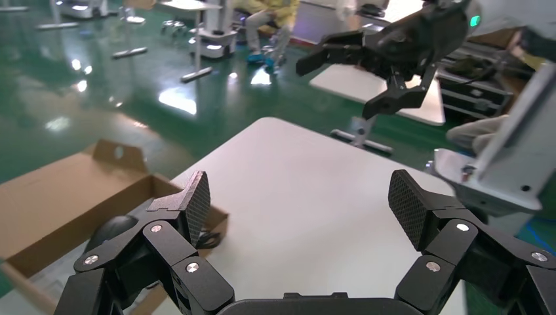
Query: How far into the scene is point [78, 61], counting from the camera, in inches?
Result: 116.5
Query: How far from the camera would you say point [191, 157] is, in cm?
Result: 188.3
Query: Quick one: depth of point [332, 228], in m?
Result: 0.573
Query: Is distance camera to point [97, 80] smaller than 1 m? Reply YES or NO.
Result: NO.
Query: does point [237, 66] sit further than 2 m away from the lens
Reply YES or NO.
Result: YES.
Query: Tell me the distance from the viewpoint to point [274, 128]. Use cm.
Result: 87.0
